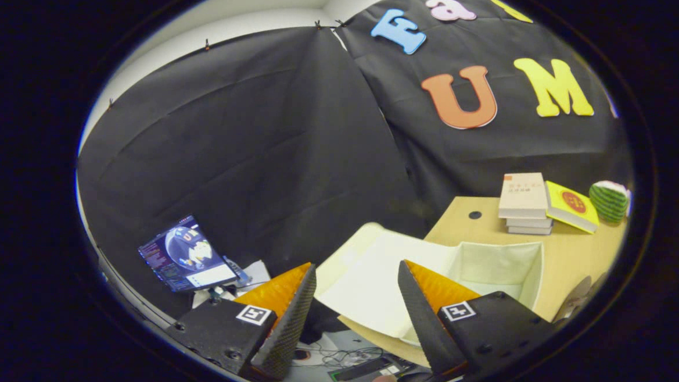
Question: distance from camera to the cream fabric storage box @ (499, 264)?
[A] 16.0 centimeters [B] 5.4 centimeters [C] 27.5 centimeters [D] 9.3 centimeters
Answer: [C] 27.5 centimeters

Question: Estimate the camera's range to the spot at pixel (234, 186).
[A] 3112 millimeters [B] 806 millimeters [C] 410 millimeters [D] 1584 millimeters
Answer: [B] 806 millimeters

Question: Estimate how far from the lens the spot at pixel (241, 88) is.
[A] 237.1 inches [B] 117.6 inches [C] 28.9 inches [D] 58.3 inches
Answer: [C] 28.9 inches

